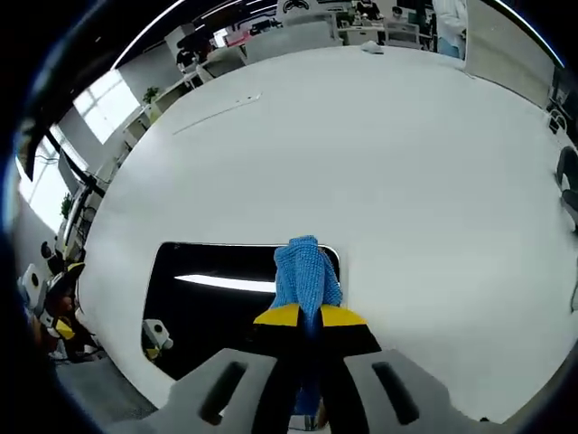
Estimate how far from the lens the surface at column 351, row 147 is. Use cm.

21

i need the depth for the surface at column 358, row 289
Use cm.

13

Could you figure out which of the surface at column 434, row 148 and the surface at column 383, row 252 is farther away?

surface at column 434, row 148

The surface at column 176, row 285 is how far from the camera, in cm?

17

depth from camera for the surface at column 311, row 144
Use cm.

23

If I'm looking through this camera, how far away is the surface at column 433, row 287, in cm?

12

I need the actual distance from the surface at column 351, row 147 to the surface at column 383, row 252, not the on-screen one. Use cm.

13

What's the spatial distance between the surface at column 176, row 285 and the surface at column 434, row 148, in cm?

35

